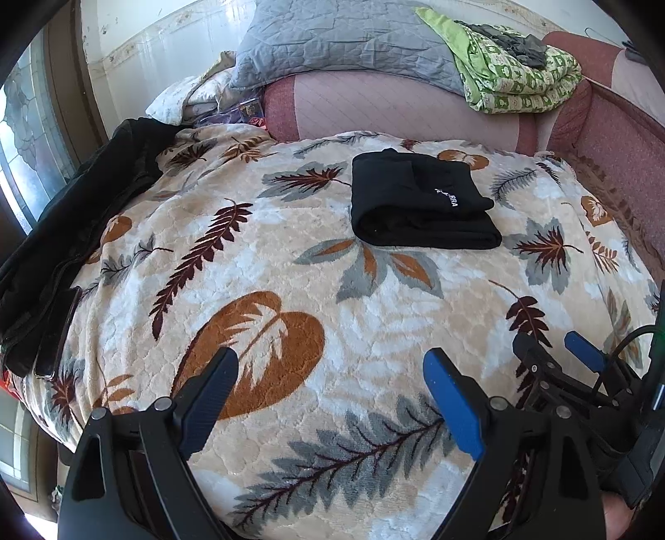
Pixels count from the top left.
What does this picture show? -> A folded black garment lies on a leaf-patterned blanket, with bedding piled behind it and black and blue gripper jaws in the foreground.
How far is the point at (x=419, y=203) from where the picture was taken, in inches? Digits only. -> 10
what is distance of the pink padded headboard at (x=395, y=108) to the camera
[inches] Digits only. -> 20
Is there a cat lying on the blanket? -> No, there is no cat.
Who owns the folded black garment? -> The photo can't tell me who owns it.
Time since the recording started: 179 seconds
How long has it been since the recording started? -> It has been 179 seconds since the recording started.
